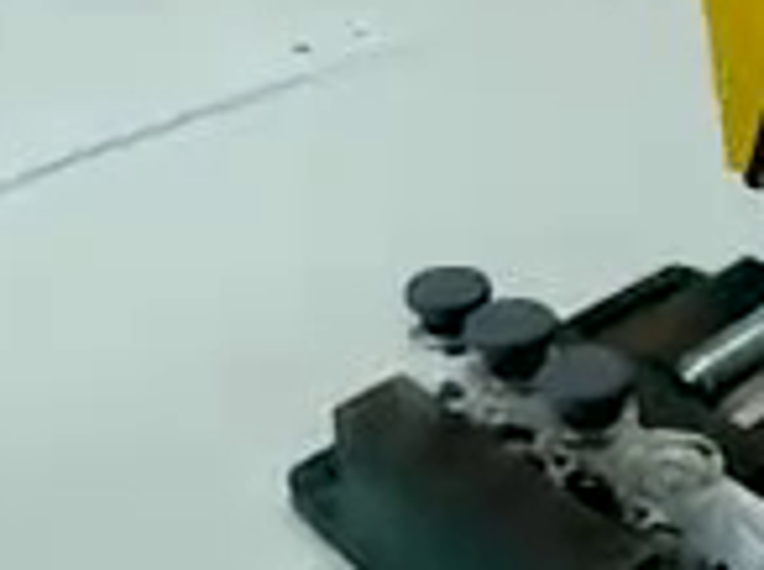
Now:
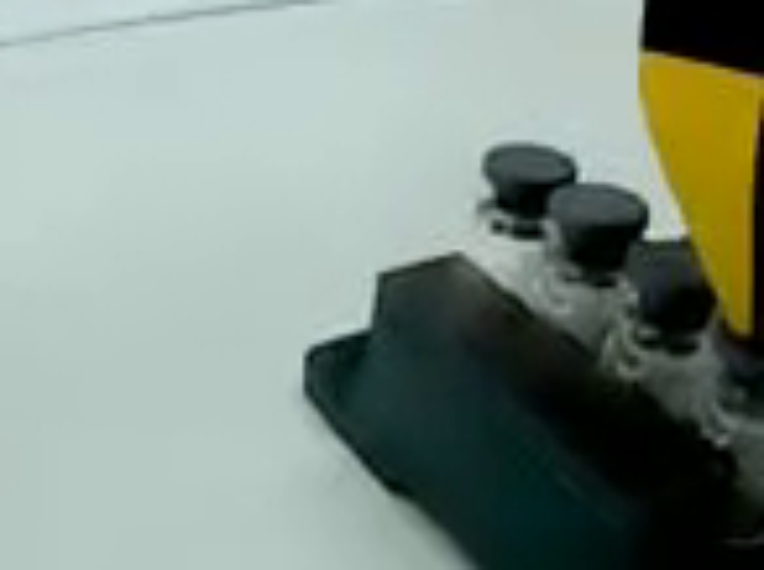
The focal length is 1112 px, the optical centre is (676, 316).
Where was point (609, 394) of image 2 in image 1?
[546, 490]
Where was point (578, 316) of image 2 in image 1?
[510, 423]
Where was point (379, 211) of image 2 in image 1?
[338, 311]
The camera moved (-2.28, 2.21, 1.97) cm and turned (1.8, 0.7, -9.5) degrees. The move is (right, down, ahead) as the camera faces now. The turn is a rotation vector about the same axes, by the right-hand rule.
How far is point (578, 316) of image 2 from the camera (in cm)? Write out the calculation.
Match in image 1: (510, 423)
Lens distortion: small
With the camera's turn undone = (510, 423) rotated by (-1.8, -0.7, 9.5) degrees = (477, 428)
Disparity in y = 428 - 316 = 112 px
Pixels from centre = 428 - 316 = 112 px
Depth = (focal length · move down - pixels from centre · move ahead) / disparity = (1112 · 2.21 - 112 · 1.97) / 112 = (2457.52 - 220.64) / 112 = 2236.88 / 112 = 20.0 cm
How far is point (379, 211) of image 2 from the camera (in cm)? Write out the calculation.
Match in image 1: (338, 311)
Lens distortion: too large to triangulate
Depth by eye ≈ 32.3 cm
